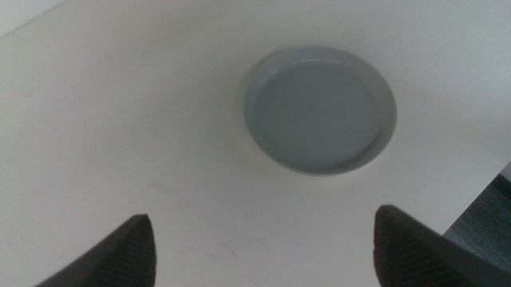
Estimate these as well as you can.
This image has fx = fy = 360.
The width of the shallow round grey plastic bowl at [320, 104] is 18 cm.
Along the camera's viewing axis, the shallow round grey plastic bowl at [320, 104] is 45 cm out.
